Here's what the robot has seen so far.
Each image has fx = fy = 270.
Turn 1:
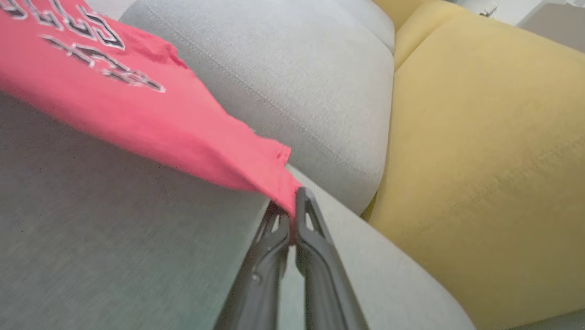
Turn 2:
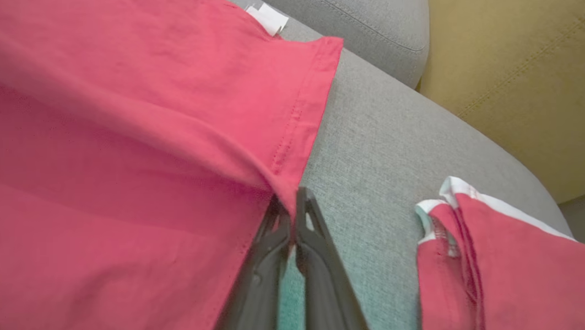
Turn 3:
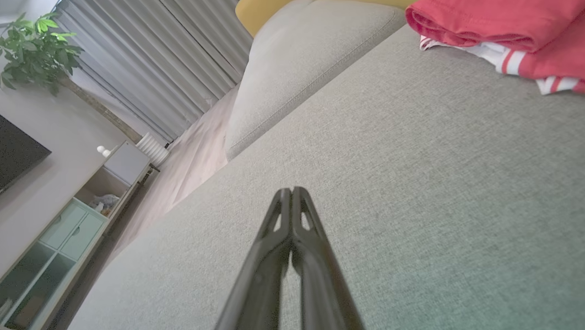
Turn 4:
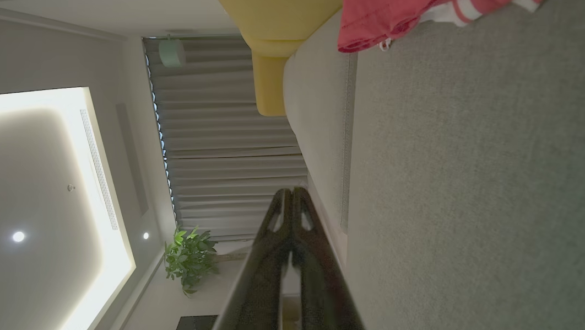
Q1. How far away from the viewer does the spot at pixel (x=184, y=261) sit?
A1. 320.1 centimeters

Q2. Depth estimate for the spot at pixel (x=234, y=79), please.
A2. 353.6 centimeters

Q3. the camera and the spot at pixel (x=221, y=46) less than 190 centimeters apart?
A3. No

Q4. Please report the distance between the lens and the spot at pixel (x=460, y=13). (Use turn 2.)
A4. 49.7 centimeters

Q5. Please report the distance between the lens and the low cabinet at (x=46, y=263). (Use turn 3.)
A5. 174.8 centimeters

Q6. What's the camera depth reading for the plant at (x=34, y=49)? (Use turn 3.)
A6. 244.1 centimeters

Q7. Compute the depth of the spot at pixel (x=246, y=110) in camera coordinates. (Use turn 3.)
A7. 72.6 centimeters

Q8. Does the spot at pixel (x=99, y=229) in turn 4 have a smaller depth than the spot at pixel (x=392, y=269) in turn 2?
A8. No

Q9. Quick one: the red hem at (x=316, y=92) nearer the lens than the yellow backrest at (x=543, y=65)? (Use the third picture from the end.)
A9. Yes

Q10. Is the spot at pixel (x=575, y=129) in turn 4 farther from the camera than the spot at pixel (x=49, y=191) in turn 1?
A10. No

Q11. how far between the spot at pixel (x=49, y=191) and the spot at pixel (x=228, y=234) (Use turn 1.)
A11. 11.0 centimeters

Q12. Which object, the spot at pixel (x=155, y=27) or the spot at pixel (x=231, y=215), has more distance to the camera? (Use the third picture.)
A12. The spot at pixel (x=155, y=27)

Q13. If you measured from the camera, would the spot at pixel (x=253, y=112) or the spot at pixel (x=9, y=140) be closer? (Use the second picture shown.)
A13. The spot at pixel (x=9, y=140)

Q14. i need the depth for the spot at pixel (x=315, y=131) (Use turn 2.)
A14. 14.8 centimeters

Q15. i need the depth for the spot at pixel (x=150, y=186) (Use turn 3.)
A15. 282.2 centimeters

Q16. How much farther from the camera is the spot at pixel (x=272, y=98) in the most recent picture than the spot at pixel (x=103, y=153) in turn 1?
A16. 271.3 centimeters

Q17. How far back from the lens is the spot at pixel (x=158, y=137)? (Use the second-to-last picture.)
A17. 398.0 centimeters

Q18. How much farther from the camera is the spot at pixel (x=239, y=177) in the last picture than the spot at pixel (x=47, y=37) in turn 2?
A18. 382.5 centimeters

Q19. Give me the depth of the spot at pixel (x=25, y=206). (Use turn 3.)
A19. 201.2 centimeters

